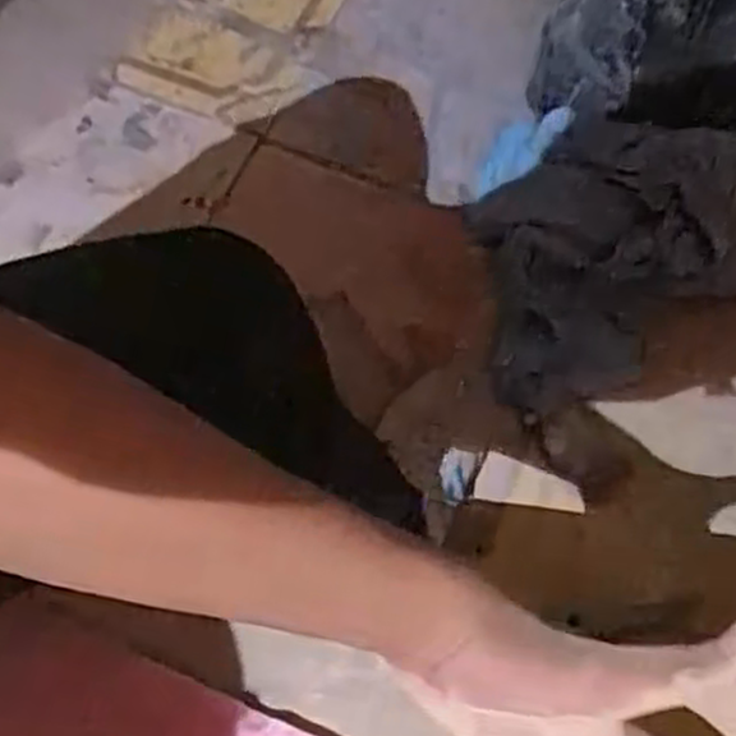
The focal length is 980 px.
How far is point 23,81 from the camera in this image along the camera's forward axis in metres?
1.141

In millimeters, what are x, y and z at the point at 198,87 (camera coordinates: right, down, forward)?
(-187, -315, 1135)

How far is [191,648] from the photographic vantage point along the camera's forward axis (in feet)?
1.581

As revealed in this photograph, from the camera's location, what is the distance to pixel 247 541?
1.100ft

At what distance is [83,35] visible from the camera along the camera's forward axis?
3.863ft

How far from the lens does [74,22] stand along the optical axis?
3.874 feet

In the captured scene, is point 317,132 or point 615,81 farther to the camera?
point 317,132

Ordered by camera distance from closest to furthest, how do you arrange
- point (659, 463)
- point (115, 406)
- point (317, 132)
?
point (115, 406)
point (659, 463)
point (317, 132)

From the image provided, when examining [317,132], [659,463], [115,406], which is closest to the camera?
[115,406]

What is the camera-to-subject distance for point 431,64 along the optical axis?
3.537ft

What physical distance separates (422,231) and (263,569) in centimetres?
72.6

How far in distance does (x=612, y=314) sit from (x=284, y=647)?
567mm

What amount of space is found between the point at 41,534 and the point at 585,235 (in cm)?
71.0

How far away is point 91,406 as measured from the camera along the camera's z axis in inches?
12.45

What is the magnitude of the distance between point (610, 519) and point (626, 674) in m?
0.572

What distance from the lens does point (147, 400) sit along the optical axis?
1.084 ft

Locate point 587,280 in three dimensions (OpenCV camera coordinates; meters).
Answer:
(0.215, -0.085, 0.943)

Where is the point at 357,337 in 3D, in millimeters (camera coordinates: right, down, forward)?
(-9, -30, 1009)

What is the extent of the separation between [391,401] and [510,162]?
0.282m

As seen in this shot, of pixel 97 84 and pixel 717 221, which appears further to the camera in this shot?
pixel 97 84

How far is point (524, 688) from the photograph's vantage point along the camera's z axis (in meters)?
0.350

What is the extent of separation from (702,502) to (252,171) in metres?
0.582
